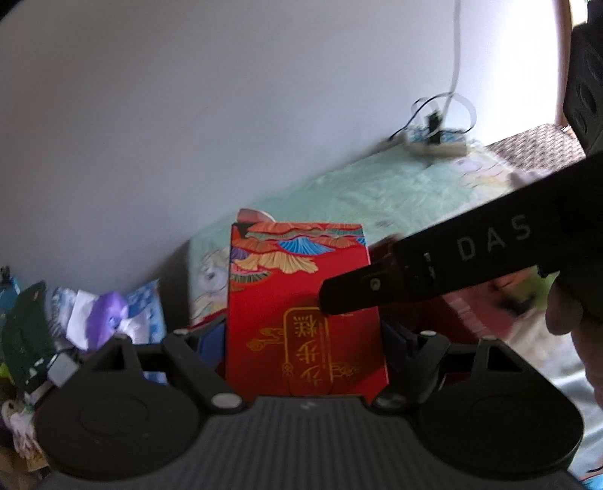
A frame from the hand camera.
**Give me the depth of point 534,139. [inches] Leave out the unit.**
28.3

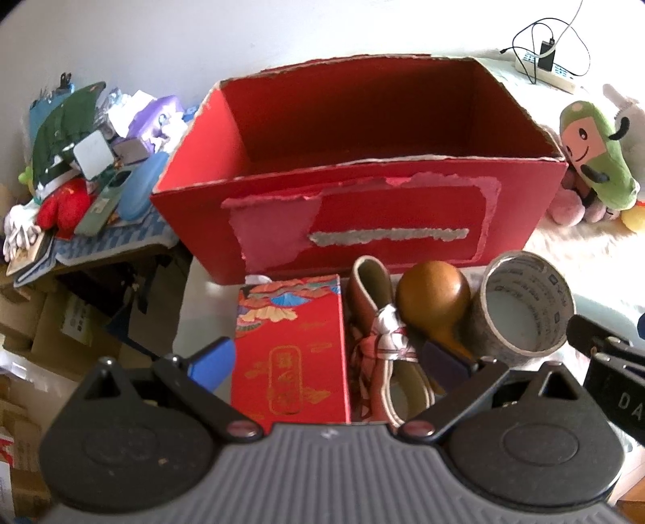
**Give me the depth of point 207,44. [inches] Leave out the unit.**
20.8

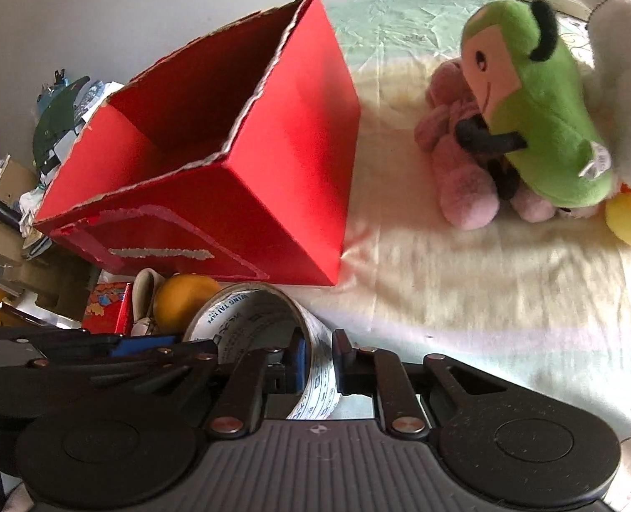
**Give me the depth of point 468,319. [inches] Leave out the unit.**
6.8

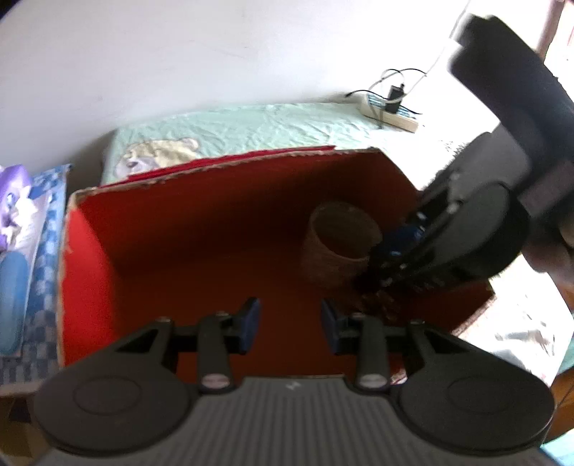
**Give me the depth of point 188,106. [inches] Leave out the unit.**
18.7

